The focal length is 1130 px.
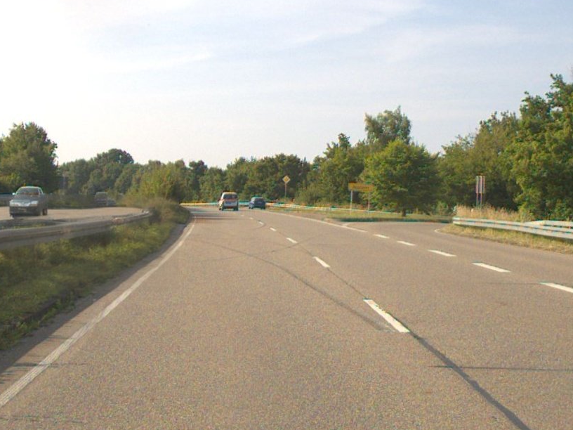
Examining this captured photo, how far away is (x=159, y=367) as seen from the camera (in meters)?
10.1

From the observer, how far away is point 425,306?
1579 centimetres

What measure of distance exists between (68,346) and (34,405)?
318 centimetres

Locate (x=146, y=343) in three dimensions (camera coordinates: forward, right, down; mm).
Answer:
(11693, -1439, 1255)

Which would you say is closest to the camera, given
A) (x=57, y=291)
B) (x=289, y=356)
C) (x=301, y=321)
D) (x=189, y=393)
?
(x=189, y=393)

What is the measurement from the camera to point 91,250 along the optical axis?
89.5ft

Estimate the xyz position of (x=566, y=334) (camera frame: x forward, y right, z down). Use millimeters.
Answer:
(12682, 3124, 1273)

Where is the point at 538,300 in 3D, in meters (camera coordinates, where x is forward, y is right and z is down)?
(16.79, 3.73, 1.20)

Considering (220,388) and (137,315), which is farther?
(137,315)

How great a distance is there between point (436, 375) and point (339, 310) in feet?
17.7

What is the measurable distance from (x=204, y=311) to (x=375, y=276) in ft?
23.5

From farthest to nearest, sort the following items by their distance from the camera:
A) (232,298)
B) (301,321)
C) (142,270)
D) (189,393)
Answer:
(142,270), (232,298), (301,321), (189,393)

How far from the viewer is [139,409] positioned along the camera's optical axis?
316 inches

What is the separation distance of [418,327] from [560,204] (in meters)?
47.6

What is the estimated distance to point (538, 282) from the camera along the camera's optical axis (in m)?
20.2

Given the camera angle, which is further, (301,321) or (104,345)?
(301,321)

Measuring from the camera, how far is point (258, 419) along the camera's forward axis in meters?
7.83

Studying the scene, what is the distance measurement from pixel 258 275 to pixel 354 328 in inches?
337

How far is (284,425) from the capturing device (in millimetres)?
7641

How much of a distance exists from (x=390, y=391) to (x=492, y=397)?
0.81m

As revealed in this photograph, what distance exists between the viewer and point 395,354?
36.1 ft

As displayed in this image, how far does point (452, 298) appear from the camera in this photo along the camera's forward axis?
17102mm

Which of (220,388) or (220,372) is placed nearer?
(220,388)
